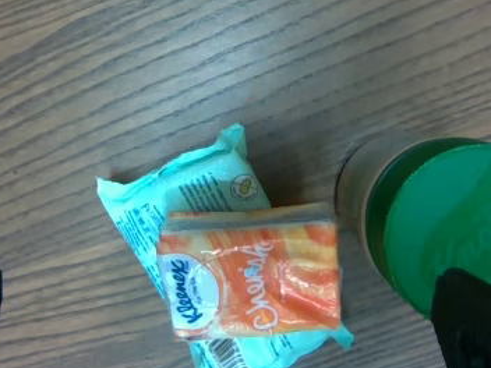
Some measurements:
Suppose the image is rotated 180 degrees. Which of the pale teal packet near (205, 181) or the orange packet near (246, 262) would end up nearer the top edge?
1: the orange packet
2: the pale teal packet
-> 1
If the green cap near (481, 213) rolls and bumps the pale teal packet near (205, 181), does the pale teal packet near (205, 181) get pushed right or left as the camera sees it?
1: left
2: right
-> 1
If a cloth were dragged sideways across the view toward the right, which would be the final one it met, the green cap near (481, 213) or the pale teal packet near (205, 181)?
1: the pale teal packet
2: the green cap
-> 2
